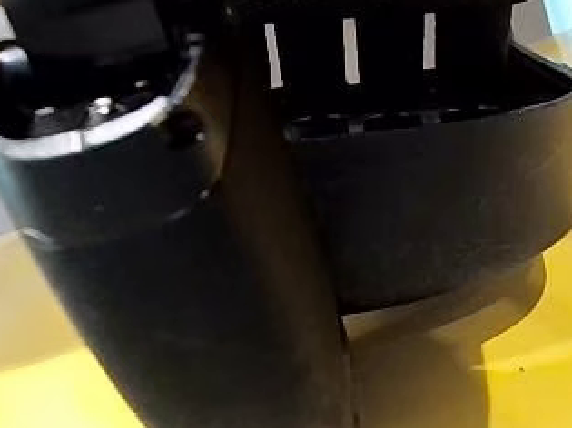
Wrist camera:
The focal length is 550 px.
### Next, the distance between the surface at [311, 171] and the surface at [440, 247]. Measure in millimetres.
26 millimetres

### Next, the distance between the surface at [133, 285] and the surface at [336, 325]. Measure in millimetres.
31 millimetres

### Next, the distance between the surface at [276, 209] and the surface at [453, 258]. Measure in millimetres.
38 millimetres

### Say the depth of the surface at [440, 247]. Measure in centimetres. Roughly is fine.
9 centimetres

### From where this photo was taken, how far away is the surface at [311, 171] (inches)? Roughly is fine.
3 inches

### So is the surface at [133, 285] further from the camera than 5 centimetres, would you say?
yes

